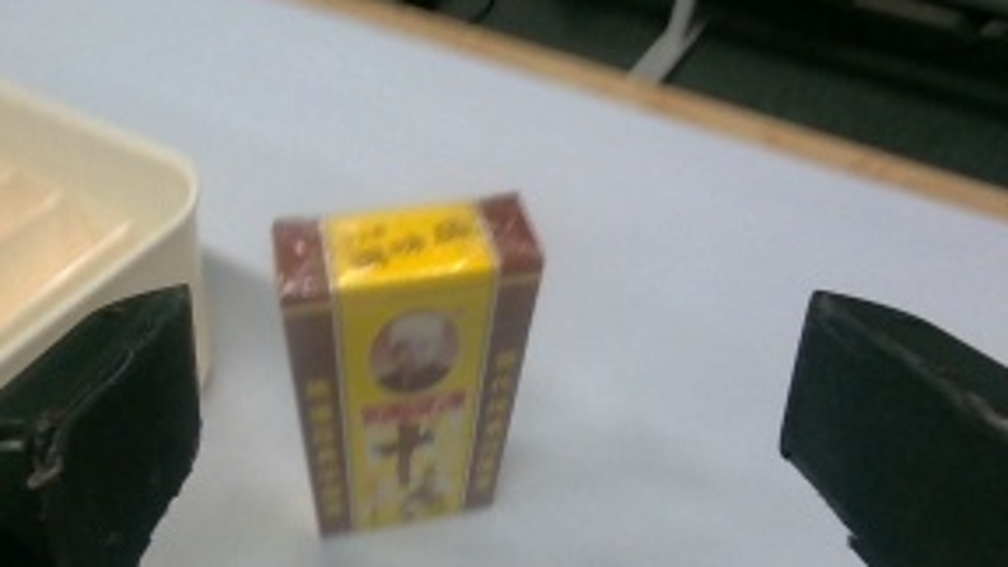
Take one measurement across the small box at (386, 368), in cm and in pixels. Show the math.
Physical size ≈ 5.7 cm
Opposite edges: (296, 379), (522, 353)
Size in pixels = √((522 - 296)² + (379 - 353)²) = 227 px
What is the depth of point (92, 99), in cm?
41.7
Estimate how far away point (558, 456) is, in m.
0.273
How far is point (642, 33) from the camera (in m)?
1.703
